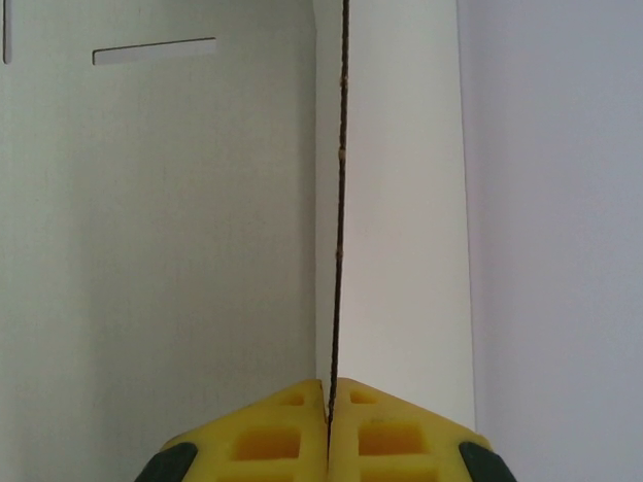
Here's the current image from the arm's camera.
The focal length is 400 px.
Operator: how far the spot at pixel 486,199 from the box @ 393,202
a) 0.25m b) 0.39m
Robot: a
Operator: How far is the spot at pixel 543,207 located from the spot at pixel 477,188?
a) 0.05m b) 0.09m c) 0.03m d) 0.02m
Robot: b
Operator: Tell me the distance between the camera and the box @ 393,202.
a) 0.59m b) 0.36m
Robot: b
